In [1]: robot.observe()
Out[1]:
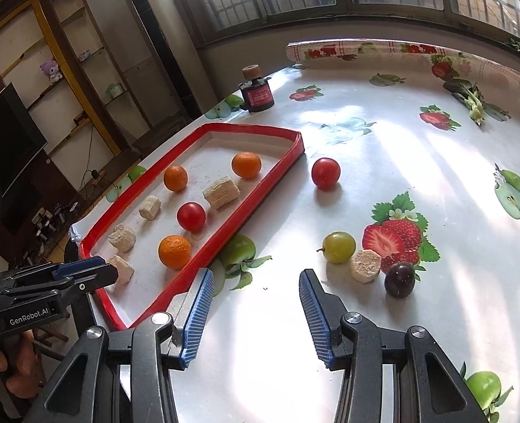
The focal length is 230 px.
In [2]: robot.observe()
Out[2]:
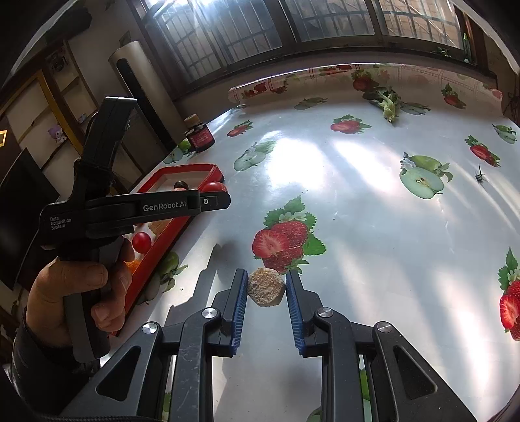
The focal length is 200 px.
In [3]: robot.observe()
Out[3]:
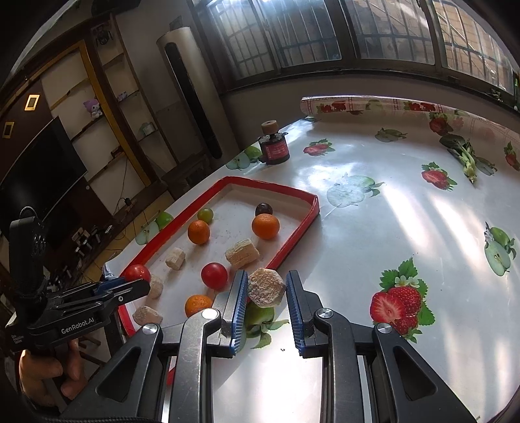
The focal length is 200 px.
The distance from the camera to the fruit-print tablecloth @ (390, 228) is 22.3 cm.
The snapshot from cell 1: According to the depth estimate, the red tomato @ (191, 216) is 24.1 cm from the camera.
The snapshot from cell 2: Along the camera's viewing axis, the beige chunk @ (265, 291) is 11.7 cm out.
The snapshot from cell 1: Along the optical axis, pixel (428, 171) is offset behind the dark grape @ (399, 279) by 7.6 cm.
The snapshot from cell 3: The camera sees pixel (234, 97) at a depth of 172.7 cm.
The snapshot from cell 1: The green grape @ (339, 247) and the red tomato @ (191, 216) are 15.4 cm apart.
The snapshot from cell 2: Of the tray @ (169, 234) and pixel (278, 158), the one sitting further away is pixel (278, 158).
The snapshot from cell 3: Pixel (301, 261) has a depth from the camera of 23.4 cm.
